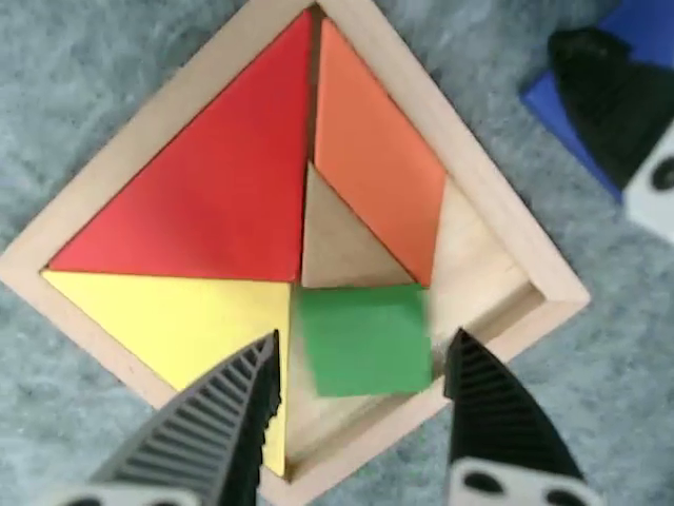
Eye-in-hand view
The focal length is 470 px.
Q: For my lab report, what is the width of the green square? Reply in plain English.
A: The real width of the green square is roughly 0.037 metres.
